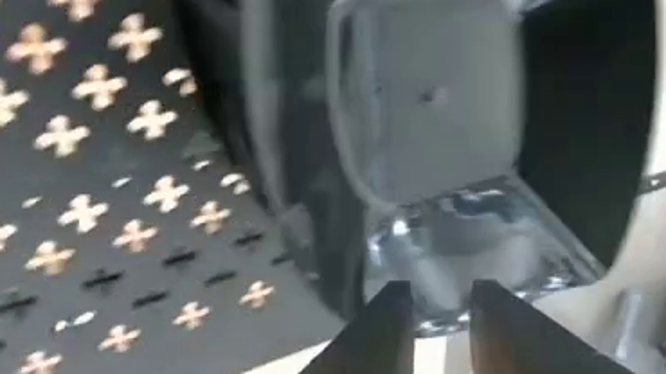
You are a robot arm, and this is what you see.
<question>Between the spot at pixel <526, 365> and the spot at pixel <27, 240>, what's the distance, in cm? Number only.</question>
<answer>9.3</answer>
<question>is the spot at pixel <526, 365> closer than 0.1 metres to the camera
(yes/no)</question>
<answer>yes</answer>
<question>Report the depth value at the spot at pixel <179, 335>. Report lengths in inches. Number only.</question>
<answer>5.5</answer>
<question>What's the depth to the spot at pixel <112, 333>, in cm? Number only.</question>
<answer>13.1</answer>
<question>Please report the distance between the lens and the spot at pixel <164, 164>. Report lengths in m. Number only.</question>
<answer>0.122</answer>
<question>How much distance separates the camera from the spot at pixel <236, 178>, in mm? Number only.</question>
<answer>131</answer>
